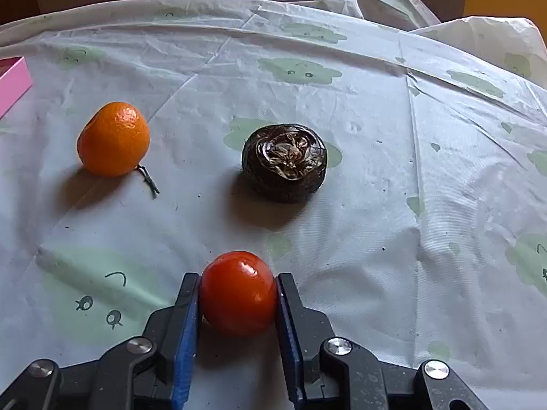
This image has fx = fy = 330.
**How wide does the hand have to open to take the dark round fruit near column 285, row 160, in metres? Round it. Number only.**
0.04

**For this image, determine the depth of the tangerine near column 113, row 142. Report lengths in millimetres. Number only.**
150

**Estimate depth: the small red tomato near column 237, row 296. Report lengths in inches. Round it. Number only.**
4

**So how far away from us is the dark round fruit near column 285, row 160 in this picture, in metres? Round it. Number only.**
0.15

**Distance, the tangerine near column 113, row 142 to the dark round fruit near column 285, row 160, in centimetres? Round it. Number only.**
8

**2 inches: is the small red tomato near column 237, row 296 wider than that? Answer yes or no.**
No.

